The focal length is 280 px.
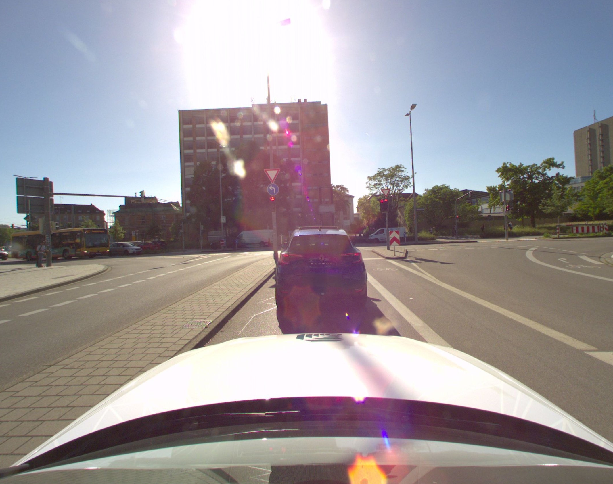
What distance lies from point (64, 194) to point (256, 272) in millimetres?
20407

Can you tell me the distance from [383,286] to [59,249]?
34.6m

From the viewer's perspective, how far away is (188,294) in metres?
7.05

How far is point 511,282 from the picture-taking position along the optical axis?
7336mm

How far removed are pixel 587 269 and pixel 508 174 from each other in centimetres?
4528

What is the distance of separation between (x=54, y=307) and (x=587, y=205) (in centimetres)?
6379

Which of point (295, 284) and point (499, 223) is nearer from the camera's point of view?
point (295, 284)

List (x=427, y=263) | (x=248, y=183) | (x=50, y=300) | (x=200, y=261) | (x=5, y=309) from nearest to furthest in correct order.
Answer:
(x=5, y=309) → (x=50, y=300) → (x=427, y=263) → (x=200, y=261) → (x=248, y=183)

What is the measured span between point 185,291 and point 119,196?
75.1 ft

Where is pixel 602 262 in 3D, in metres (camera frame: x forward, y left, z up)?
(10.11, -11.07, -0.74)

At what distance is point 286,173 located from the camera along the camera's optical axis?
55.9 metres

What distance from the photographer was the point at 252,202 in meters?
51.3

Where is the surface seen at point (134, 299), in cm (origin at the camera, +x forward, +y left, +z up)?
(703, 419, -136)

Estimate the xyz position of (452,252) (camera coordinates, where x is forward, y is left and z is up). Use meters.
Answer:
(15.09, -8.00, -0.56)

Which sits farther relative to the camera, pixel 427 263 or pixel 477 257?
pixel 477 257

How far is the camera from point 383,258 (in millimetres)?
13841

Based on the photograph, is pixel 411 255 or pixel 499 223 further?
pixel 499 223

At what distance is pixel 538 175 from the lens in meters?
44.8

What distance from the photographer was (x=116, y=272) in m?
14.1

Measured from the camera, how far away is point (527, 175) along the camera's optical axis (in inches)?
1787

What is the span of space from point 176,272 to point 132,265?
7843 millimetres

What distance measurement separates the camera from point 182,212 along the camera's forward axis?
8031 centimetres

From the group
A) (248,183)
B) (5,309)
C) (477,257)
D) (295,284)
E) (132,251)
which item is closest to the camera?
(295,284)
